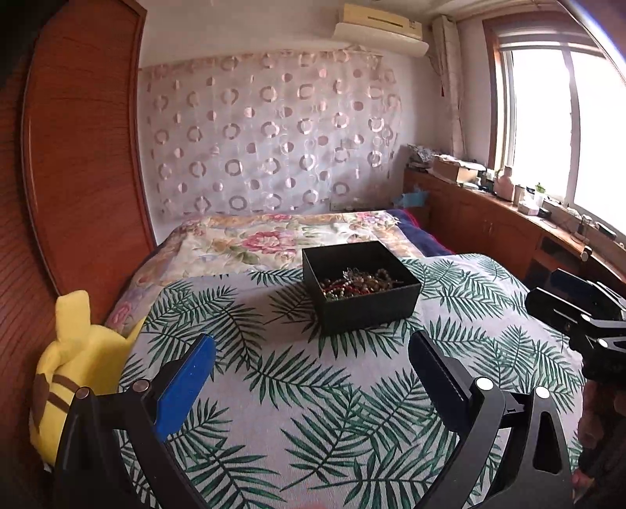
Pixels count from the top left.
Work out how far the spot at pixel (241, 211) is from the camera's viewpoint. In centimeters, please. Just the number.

206.1

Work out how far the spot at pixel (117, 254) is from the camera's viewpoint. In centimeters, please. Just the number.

78.7

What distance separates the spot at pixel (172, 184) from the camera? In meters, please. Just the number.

1.793

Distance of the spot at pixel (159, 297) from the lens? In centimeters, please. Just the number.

33.9

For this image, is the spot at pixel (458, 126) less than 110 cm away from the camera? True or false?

false

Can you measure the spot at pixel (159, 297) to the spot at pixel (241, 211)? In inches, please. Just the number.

72.7

